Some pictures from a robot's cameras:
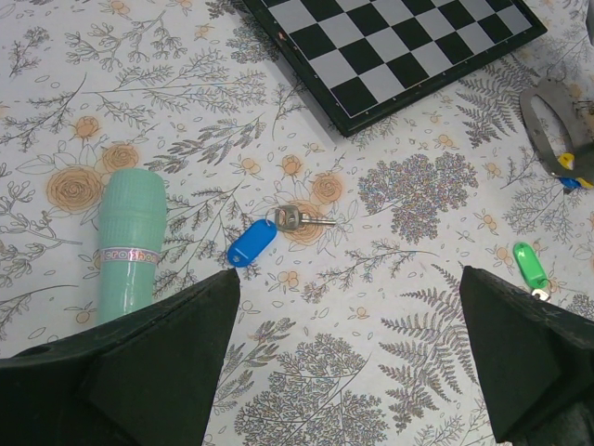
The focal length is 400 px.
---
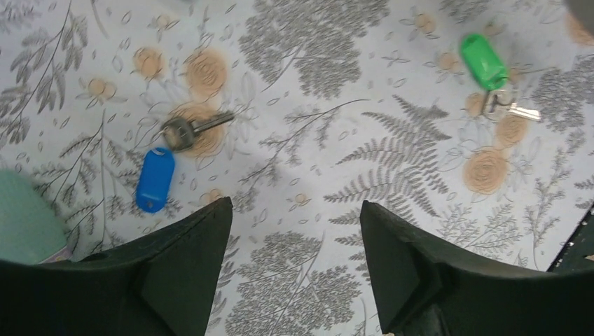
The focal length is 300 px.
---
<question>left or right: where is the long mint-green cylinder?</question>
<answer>left</answer>
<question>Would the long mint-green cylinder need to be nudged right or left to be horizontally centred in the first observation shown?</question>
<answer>right</answer>
